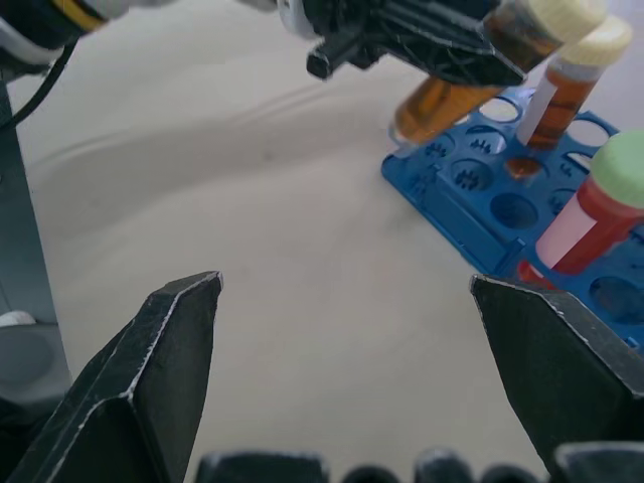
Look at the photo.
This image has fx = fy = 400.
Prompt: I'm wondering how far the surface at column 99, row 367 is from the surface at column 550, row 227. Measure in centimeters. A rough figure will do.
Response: 22 centimeters.

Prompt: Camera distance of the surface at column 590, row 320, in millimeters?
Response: 68 millimeters.

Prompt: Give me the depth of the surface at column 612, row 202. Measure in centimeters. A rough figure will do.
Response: 17 centimeters.

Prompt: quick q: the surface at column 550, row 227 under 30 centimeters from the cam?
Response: Yes.

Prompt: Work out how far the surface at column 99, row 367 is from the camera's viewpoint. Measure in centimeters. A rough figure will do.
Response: 6 centimeters.

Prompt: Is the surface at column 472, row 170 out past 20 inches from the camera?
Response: No.

